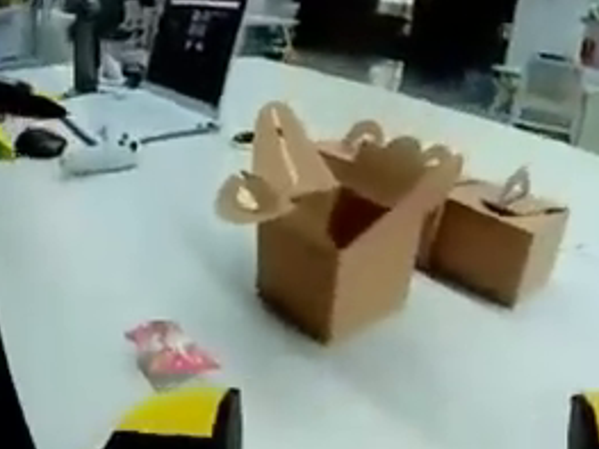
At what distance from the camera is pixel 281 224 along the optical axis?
370mm

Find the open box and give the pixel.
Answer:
(340, 226)

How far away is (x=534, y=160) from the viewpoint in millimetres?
880

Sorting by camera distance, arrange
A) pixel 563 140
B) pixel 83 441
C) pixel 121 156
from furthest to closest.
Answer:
pixel 563 140 → pixel 121 156 → pixel 83 441

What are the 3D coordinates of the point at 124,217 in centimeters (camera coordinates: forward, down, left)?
(53.8, -0.4, 20.7)

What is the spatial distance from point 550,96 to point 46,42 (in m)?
3.19

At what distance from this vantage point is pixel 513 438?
0.28 metres

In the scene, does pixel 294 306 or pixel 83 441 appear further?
pixel 294 306

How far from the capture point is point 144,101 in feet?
3.29

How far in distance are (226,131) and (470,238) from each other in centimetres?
57.0

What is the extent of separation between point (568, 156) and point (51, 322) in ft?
3.38

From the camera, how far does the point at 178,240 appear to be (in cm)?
50.4

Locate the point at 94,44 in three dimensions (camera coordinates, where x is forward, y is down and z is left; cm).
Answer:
(110.8, -43.8, 55.3)

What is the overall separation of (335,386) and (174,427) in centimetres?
24.4

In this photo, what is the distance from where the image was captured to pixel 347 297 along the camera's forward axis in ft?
1.17

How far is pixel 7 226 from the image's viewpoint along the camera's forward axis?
0.48 metres

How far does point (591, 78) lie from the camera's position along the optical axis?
296.2 cm

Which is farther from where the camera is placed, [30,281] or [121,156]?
[121,156]
